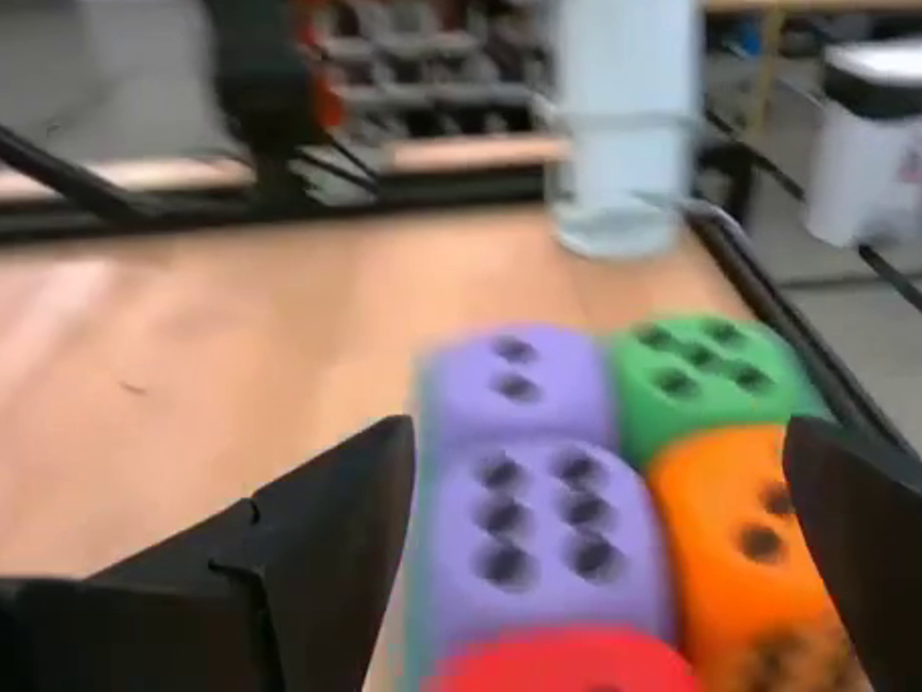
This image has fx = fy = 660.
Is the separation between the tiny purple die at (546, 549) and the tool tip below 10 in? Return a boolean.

true

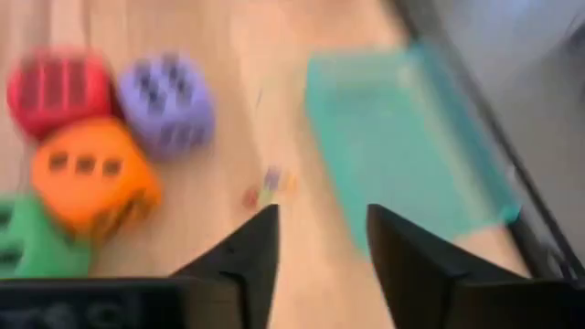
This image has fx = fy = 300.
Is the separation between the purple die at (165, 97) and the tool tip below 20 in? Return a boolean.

true

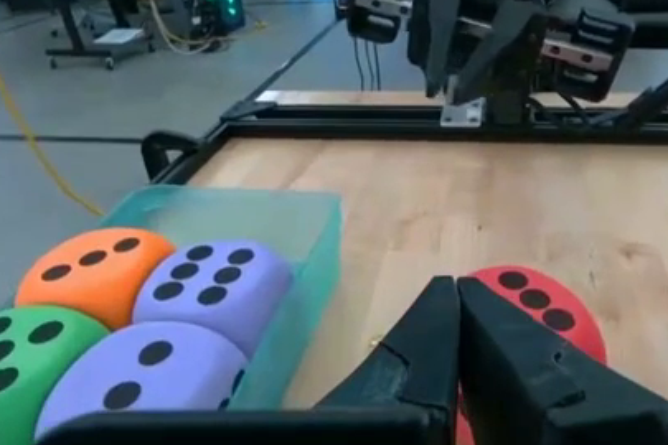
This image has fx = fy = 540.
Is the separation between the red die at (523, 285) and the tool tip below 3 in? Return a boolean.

false

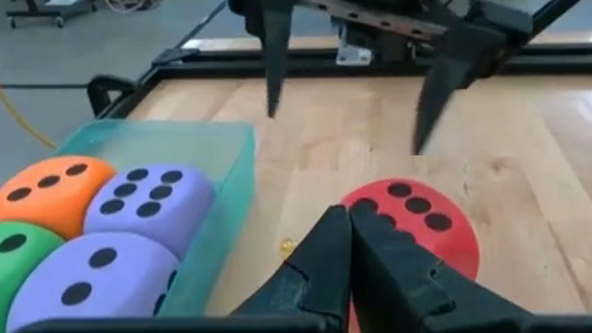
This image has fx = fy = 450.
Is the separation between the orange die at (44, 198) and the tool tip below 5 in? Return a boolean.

false

